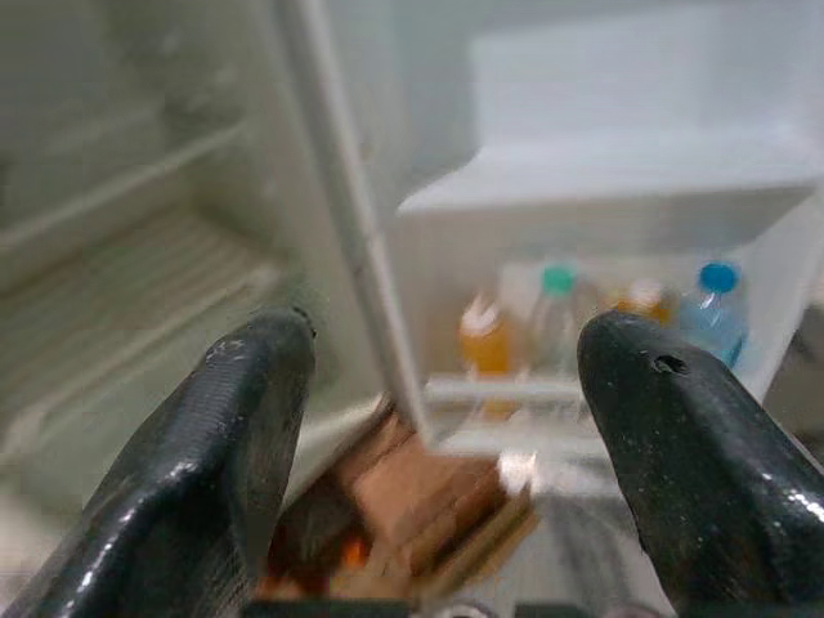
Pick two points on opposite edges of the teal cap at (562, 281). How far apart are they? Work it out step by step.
True size ≈ 3.1 cm
Edge pixels: (542, 281), (574, 281)
Size in pixels = 574 − 542 = 32 px
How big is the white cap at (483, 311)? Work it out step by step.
True size ≈ 4.1 cm
Edge pixels: (472, 334), (490, 300)
Size in pixels = √((490 − 472)² + (334 − 300)²) = 38 px
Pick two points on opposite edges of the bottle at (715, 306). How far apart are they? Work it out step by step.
True size ≈ 5.7 cm
Edge pixels: (692, 292), (748, 326)
Size in pixels = √((748 − 692)² + (326 − 292)²) = 66 px
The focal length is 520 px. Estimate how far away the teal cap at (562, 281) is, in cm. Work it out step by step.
Depth = focal length × true size / size in pixels = 520 × 3.1 / 32 = 50.4 cm
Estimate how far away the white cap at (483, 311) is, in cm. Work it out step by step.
Depth = focal length × true size / size in pixels = 520 × 4.1 / 38 = 56.1 cm
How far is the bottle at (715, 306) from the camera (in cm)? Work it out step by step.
Depth = focal length × true size / size in pixels = 520 × 5.7 / 66 = 44.9 cm
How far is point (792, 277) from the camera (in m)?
0.41
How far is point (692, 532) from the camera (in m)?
0.07
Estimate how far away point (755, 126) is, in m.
0.39
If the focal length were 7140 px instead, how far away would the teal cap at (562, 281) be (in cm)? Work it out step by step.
Depth = focal length × true size / size in pixels = 7140 × 3.1 / 32 = 691.7 cm
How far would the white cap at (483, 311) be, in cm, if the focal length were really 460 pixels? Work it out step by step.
Depth = focal length × true size / size in pixels = 460 × 4.1 / 38 = 49.6 cm
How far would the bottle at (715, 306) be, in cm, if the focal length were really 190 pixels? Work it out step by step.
Depth = focal length × true size / size in pixels = 190 × 5.7 / 66 = 16.4 cm
